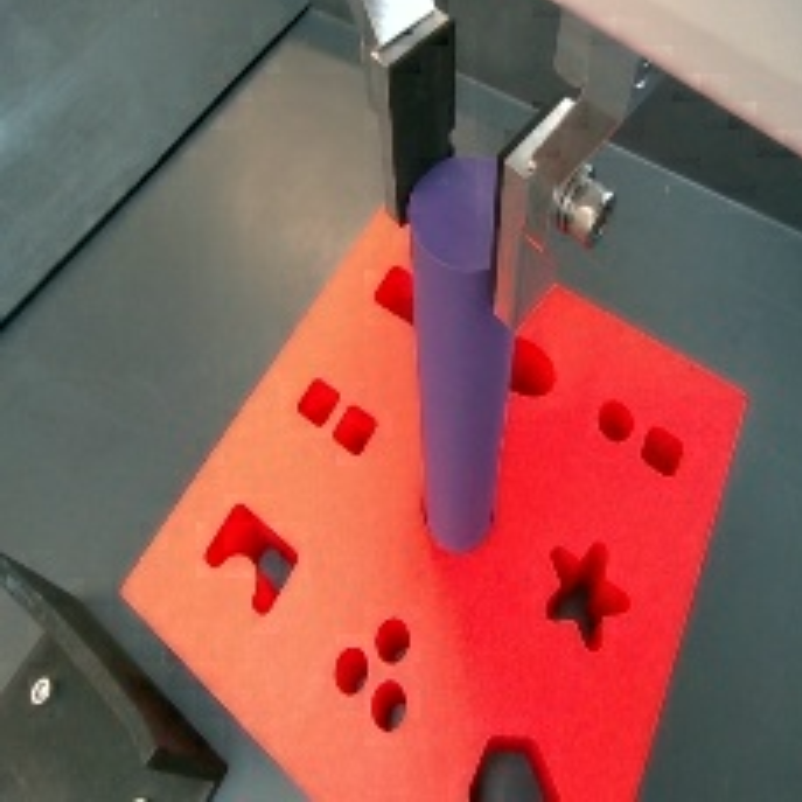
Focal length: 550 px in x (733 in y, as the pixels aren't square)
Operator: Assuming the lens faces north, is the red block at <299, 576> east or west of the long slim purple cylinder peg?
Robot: west
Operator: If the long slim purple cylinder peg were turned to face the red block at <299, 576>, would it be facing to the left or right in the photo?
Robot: left
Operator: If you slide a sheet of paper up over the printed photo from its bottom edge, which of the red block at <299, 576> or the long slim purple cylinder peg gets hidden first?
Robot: the red block
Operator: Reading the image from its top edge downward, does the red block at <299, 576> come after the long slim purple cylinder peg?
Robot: yes
